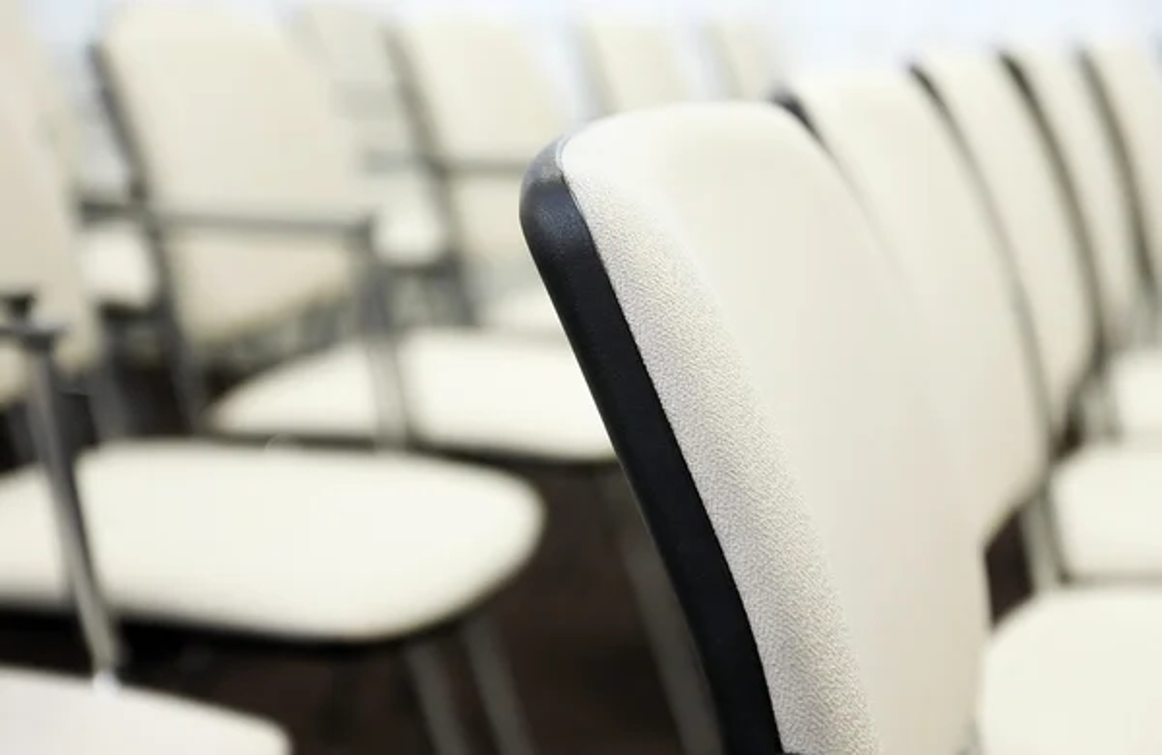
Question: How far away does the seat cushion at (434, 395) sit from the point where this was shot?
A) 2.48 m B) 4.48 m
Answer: A)

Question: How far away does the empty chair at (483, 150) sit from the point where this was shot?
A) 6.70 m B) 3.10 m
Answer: B)

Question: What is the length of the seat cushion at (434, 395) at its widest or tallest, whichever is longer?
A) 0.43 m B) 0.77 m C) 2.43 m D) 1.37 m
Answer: A)

